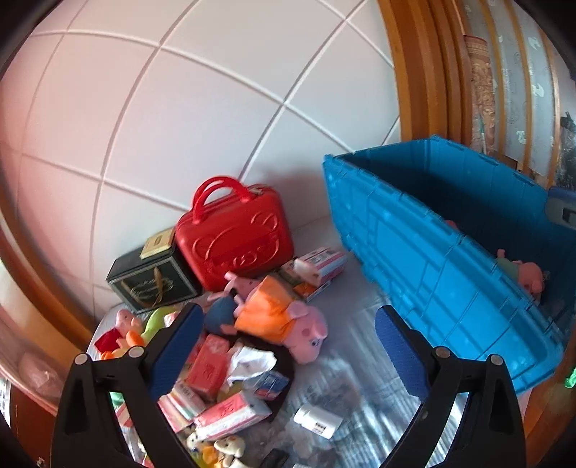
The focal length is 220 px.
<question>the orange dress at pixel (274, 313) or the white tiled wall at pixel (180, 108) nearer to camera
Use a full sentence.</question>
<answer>The orange dress at pixel (274, 313) and the white tiled wall at pixel (180, 108) differ in depth, and the closer of them is the orange dress.</answer>
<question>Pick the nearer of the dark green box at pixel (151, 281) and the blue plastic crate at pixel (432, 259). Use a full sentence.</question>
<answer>The nearer to the camera, of the dark green box at pixel (151, 281) and the blue plastic crate at pixel (432, 259), is the blue plastic crate.</answer>
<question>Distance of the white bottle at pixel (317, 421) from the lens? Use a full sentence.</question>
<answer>From where the picture was taken, the white bottle at pixel (317, 421) is about 28.8 centimeters away.</answer>
